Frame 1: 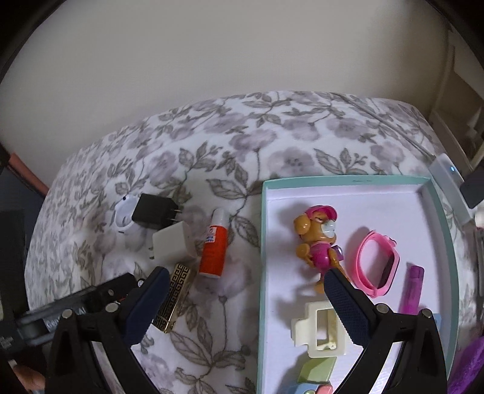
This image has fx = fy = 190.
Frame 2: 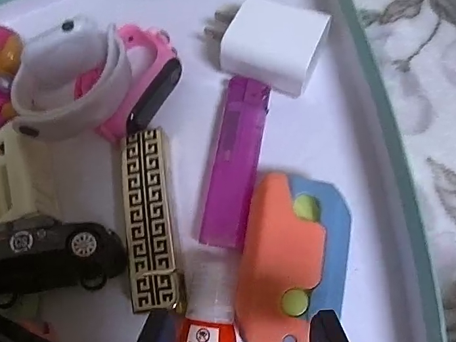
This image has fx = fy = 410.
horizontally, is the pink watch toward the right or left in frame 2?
left
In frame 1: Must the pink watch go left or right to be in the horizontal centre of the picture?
left
